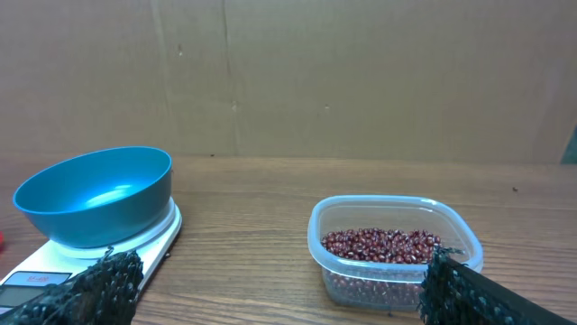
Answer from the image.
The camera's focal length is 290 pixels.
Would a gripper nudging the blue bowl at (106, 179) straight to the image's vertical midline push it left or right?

Right

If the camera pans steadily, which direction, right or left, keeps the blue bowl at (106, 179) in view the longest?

Left

